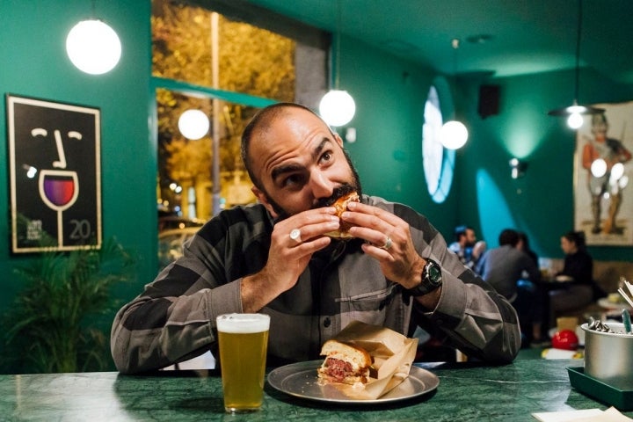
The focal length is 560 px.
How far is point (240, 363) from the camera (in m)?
1.123
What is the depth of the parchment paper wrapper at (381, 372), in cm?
135.0
